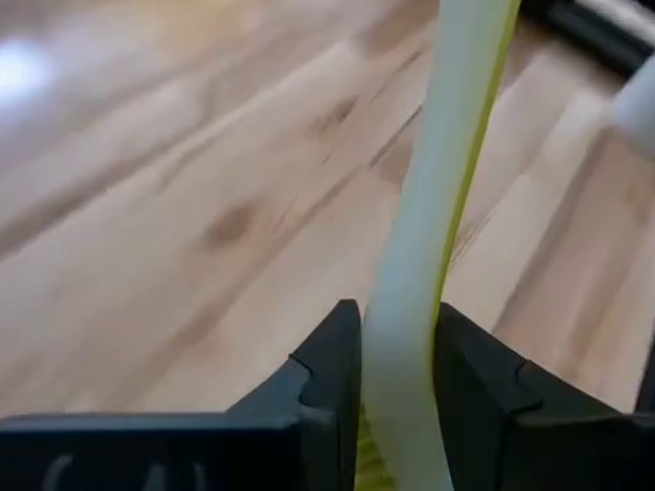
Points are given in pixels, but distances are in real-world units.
I'm wondering how far the point at (490, 212) is from the point at (618, 153).
=> 17.1 cm
how far away is the point at (490, 212) from the camera in this shot
=> 30.9 cm
Please identify which of the point at (583, 254) and the point at (92, 392) is nearest the camera.
=> the point at (92, 392)
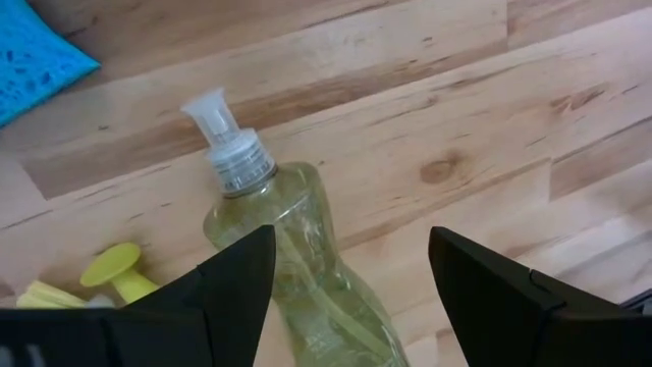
I'm wondering how far the point at (299, 194) is from the point at (394, 42).
=> 10.8 cm
how far away is the point at (384, 268) from the camera in this shot
=> 25.1 cm
Please identify which of the point at (249, 120) and the point at (299, 194) is nearest the camera.
=> the point at (299, 194)
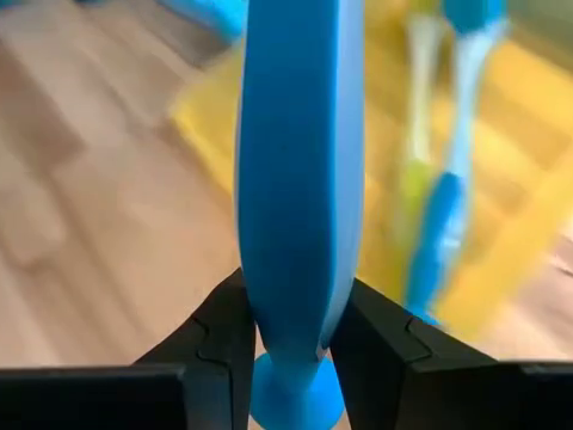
I'm wondering how far the point at (154, 312) is from the point at (290, 361).
=> 17.0 cm
how far away is the point at (80, 60) from the camera in this shot
=> 30.6 cm
Please identify which of the point at (201, 324) and the point at (82, 331) is nearest the camera.
=> the point at (201, 324)
